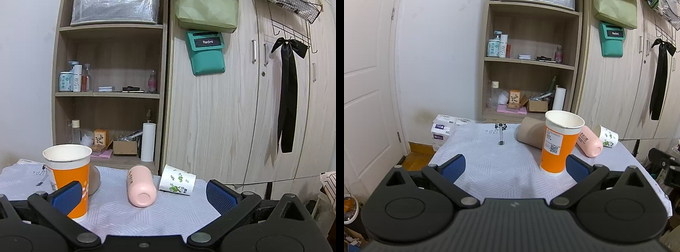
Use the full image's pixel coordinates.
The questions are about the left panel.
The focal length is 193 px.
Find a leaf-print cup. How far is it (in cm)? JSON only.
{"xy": [178, 181], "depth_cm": 44.5}
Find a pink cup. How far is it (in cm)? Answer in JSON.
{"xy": [142, 187], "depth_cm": 38.9}
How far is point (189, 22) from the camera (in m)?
0.577
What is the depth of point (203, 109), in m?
0.730
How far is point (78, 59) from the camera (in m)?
1.002
